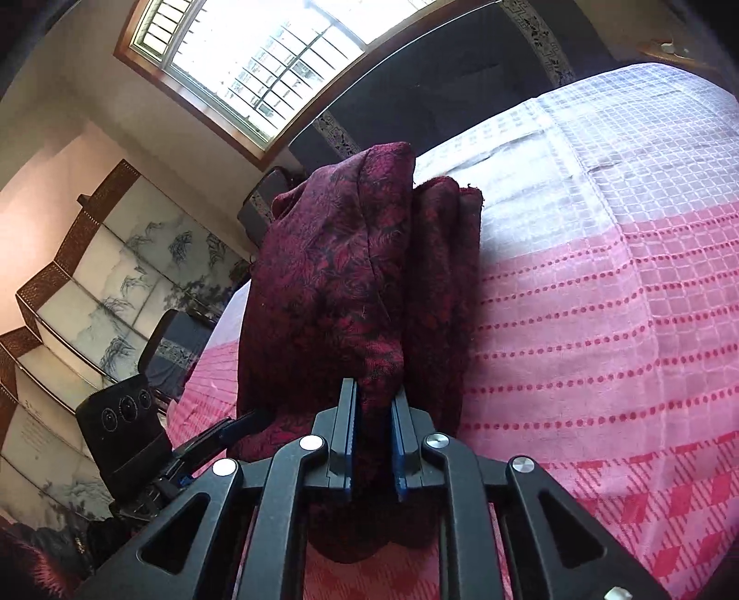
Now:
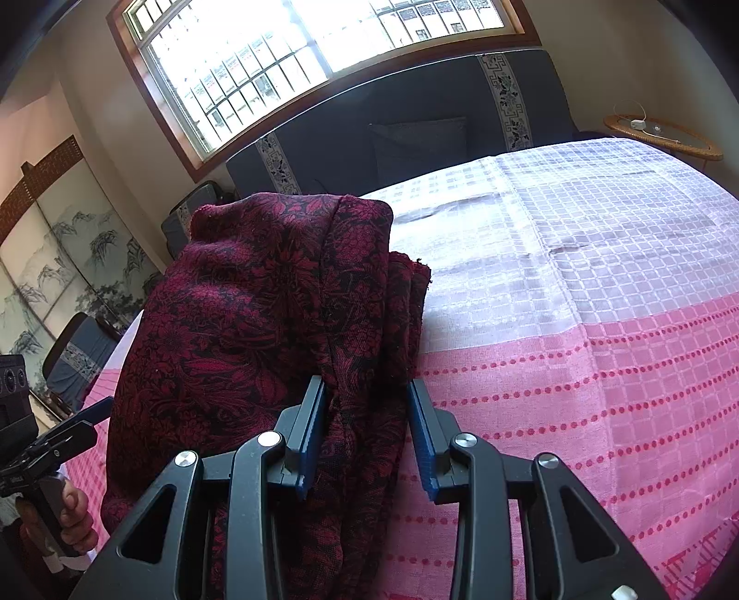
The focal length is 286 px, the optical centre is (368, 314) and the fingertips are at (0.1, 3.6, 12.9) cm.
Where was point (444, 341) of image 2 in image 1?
[510, 251]
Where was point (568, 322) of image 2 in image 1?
[606, 224]
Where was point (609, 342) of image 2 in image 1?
[642, 236]
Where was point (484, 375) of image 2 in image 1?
[543, 271]
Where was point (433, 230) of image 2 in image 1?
[492, 169]
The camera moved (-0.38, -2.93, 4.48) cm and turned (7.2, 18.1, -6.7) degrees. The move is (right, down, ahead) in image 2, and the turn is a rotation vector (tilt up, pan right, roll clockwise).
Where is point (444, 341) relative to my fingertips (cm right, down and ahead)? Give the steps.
In image 1: (510, 251)
Lens distortion: too large to triangulate
Depth ≈ 17.5 cm
Right of the camera ≈ 4.8 cm
Down from the camera ≈ 1.7 cm
Offset = (right, down, depth) - fingertips = (4.8, 1.7, 17.5) - (0.1, 3.6, 12.9) = (4.7, -1.9, 4.6) cm
Between the fingers? no
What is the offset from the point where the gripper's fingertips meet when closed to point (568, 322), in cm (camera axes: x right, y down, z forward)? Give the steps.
In image 1: (606, 224)
Lens distortion: too large to triangulate
Depth ≈ 14.1 cm
Right of the camera ≈ 12.0 cm
Down from the camera ≈ 0.5 cm
Offset = (right, down, depth) - fingertips = (12.0, 0.5, 14.1) - (0.1, 3.6, 12.9) = (11.9, -3.1, 1.2) cm
Between the fingers? no
